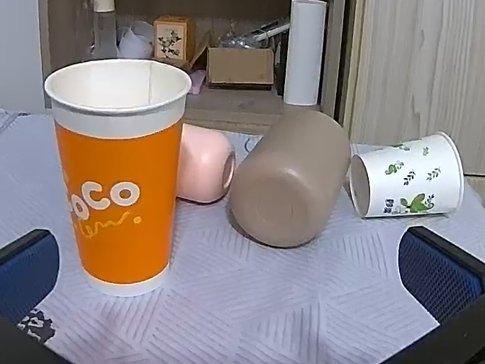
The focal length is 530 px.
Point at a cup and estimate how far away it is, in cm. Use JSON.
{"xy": [117, 111], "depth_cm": 26.7}
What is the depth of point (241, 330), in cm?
30.1
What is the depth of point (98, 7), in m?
0.957
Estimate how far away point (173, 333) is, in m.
0.294
